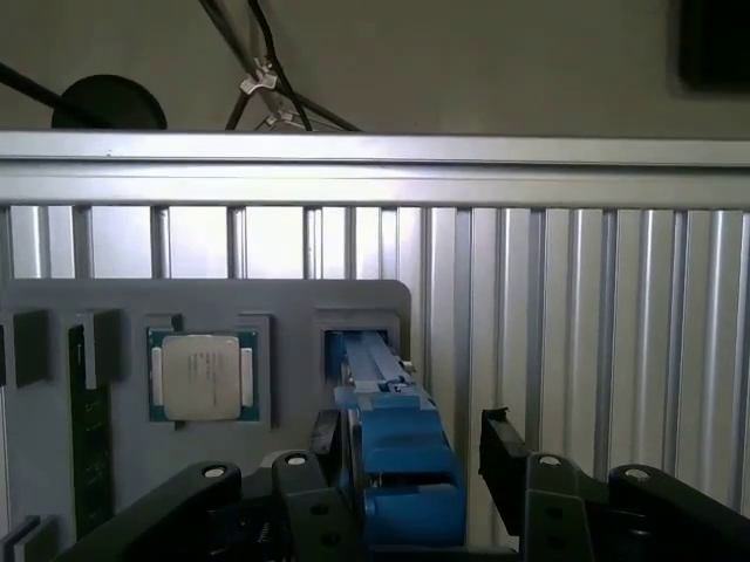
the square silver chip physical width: 4.0 centimetres
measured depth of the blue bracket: 10.6 centimetres
